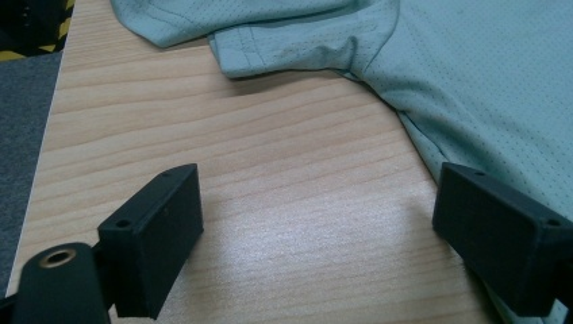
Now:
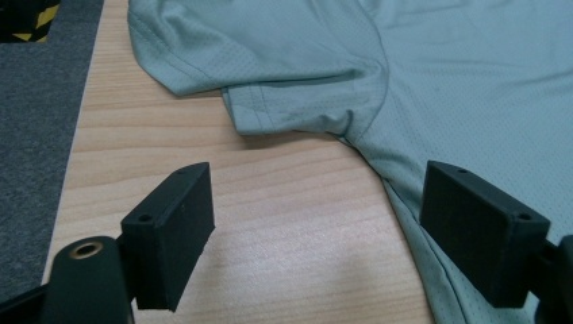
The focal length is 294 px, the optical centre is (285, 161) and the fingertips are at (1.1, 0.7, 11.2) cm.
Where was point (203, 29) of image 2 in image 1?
out of view
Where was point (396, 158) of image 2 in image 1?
[413, 86]
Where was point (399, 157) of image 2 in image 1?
[417, 84]
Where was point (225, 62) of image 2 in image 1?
[208, 4]
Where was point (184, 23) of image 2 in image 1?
out of view
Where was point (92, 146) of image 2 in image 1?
[70, 107]
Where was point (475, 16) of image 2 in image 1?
out of view
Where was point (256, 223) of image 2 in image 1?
[249, 177]
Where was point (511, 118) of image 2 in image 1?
[561, 32]
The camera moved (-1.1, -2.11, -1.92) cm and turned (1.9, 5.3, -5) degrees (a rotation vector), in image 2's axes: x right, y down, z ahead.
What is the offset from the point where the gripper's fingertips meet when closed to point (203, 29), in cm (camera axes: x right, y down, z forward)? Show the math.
Match in image 1: out of view, so can't triangulate
Depth: about 16.5 cm
Right of the camera = (x - centre x) * depth / focal length = (203 - 285) * 16.5 / 294 = -4.6 cm
Down from the camera = (y - centre y) * depth / focal length = (29 - 161) * 16.5 / 294 = -7.4 cm
Offset = (right, down, depth) - fingertips = (-4.6, -7.4, 16.5) - (1.1, 0.7, 11.2) = (-5.7, -8.1, 5.3) cm
Would closing now pinch that exact spot? no
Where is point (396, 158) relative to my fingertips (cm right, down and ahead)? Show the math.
Match in image 1: (413, 86)
Lens distortion: small
Without the rotation = (413, 86) rotated by (-1.9, -5.3, 5) degrees = (386, 109)
Parallax in y = 109 - 158 = -49 px
Pixels from centre = 109 - 161 = -52 px
Depth = (focal length * move down - pixels from centre * move ahead) / parallax = (294 * (-2.11) - (-52) * (-1.92)) / (-49) = (-620.34 - 99.84) / (-49) = -720.18 / (-49) = 14.7 cm
Right of the camera = (x - centre x) * depth / focal length = (396 - 285) * 14.7 / 294 = 5.5 cm
Down from the camera = (y - centre y) * depth / focal length = (158 - 161) * 14.7 / 294 = -0.1 cm
Offset = (right, down, depth) - fingertips = (5.5, -0.1, 14.7) - (1.1, 0.7, 11.2) = (4.4, -0.8, 3.5) cm
Would closing now pinch that exact spot? no
